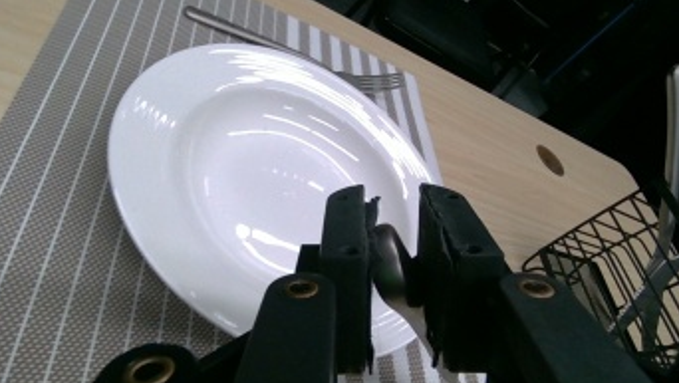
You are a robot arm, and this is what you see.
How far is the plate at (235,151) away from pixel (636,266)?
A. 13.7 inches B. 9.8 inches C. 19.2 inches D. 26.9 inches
C
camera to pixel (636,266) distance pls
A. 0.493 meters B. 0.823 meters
A
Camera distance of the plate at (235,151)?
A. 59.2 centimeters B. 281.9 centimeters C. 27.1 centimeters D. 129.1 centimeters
C
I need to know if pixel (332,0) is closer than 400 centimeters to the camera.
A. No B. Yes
B
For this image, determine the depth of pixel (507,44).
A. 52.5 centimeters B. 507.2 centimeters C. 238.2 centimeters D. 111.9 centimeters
C
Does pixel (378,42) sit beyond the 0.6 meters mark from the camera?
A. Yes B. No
B
